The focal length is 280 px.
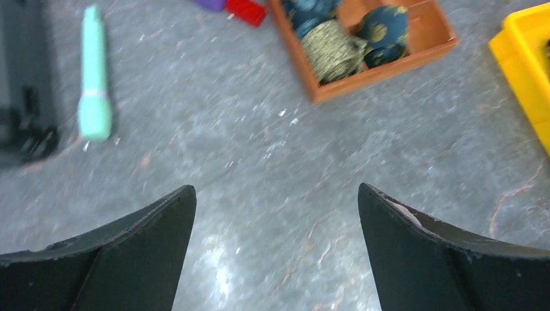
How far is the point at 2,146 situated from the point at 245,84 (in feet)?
1.104

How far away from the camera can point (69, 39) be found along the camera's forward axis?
0.471 meters

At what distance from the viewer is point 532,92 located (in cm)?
45.9

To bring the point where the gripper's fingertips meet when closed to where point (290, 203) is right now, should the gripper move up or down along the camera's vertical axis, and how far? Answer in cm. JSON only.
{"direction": "down", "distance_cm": 5.5}

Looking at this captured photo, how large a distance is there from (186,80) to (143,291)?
0.430 meters

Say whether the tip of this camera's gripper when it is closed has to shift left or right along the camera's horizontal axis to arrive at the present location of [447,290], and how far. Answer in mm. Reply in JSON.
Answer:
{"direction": "right", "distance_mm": 44}

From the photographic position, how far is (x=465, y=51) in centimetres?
50.9

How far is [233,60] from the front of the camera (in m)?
0.480

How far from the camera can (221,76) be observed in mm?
473

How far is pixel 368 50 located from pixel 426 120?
0.163m

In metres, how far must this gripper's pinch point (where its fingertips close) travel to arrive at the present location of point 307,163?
0.305

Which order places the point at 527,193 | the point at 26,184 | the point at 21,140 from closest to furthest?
the point at 21,140 → the point at 26,184 → the point at 527,193

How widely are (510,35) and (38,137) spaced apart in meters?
0.741

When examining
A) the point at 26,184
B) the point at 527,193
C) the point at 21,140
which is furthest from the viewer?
the point at 527,193

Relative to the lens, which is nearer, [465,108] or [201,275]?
[201,275]

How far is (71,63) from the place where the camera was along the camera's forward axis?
0.463 metres

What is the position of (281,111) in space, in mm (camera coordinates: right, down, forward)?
(4, -75, 466)

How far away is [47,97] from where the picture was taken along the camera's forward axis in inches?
16.62

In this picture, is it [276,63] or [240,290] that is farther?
[276,63]

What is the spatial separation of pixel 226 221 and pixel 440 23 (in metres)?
0.484

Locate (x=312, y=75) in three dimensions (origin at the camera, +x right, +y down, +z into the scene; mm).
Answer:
(51, -124, 428)

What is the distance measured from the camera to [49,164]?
1.405ft

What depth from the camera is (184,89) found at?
0.465m

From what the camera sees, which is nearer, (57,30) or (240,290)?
(240,290)

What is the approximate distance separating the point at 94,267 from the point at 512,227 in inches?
22.50

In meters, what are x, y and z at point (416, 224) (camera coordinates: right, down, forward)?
(0.044, 0.022, 0.090)

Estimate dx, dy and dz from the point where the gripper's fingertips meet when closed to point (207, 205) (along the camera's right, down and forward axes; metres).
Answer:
(-0.107, 0.057, 0.279)
